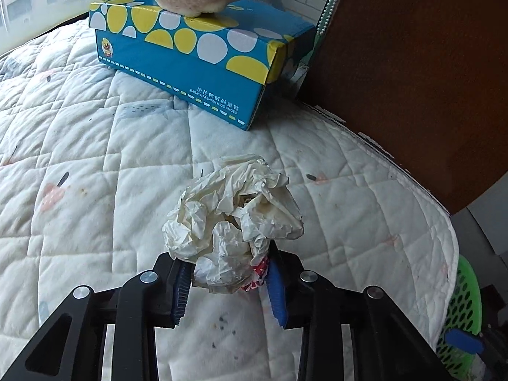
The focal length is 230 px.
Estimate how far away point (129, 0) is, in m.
0.17
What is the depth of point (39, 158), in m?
0.16
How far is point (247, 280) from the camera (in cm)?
9.6
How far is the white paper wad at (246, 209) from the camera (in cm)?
9.6
